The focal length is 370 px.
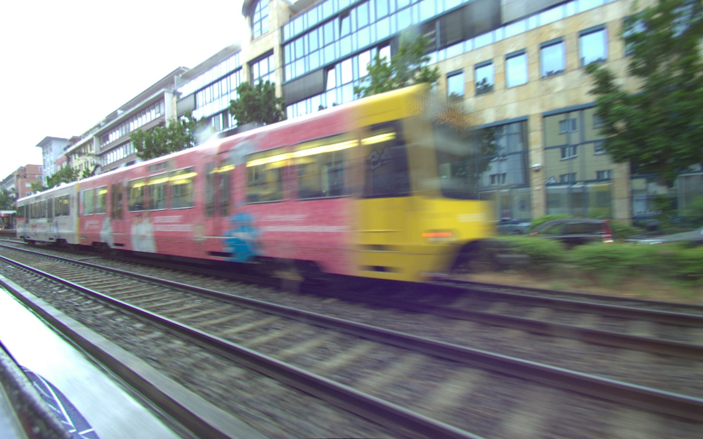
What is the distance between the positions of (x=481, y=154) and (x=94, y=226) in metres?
16.6

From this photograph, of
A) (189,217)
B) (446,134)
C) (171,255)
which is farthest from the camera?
(171,255)

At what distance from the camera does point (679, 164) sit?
40.7 feet

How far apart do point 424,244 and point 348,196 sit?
1.55 metres

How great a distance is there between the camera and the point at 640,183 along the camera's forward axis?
15627mm

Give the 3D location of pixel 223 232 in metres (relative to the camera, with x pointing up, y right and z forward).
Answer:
(-0.32, -2.95, 8.81)

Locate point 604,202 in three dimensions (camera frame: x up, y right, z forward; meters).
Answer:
(0.69, 11.56, 16.36)

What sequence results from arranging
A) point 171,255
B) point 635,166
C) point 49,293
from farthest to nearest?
point 635,166, point 171,255, point 49,293

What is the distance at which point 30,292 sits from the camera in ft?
23.8

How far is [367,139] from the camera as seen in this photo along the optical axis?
853 cm

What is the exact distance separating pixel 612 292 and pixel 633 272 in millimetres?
666

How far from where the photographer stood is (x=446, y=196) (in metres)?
5.19

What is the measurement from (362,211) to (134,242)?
10164mm

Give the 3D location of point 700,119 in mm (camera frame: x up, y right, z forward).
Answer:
(2941, 10888, 11217)

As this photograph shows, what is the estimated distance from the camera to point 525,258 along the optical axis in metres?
5.54

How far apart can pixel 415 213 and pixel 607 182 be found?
1529 centimetres

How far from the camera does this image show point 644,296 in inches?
232

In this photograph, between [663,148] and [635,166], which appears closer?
[663,148]

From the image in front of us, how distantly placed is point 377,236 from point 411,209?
2.41 feet

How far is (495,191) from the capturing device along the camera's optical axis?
5221 millimetres

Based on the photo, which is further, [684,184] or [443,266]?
[684,184]

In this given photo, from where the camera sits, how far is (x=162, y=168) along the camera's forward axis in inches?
435

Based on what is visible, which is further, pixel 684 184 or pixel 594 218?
pixel 684 184
